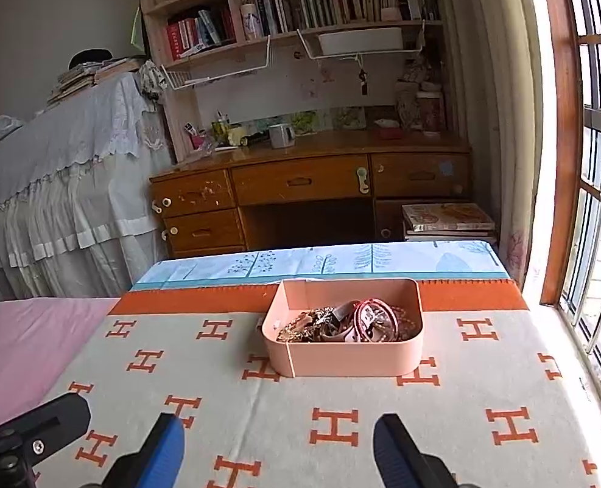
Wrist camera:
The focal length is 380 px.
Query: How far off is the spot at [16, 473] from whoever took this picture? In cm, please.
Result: The camera is 6.3 centimetres from the spot at [16, 473].
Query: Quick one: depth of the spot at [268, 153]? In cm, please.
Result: The spot at [268, 153] sits about 134.6 centimetres away.
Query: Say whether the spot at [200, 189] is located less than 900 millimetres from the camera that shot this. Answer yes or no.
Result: No
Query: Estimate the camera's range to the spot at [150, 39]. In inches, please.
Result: Roughly 53.6 inches.
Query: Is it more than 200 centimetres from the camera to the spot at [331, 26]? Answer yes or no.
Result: No
